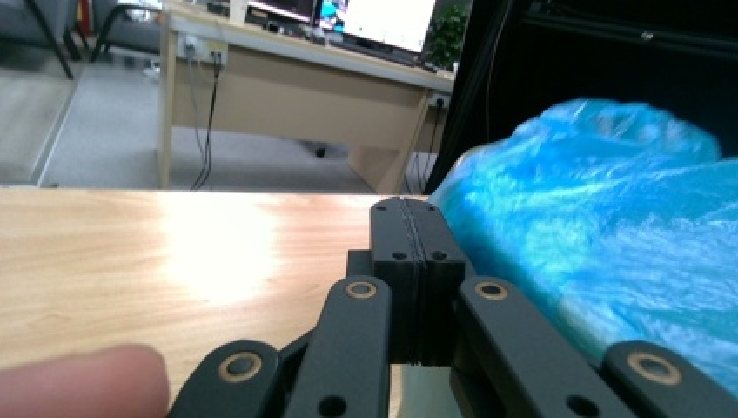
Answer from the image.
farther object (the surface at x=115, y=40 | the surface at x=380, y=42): the surface at x=115, y=40
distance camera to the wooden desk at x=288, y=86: 1.6 m
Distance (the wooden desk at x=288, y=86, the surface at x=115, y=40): 2.5 m
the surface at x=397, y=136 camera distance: 2.0 m
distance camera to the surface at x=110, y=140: 1.9 m
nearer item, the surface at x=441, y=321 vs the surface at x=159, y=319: the surface at x=441, y=321
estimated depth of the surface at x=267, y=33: 1.4 m
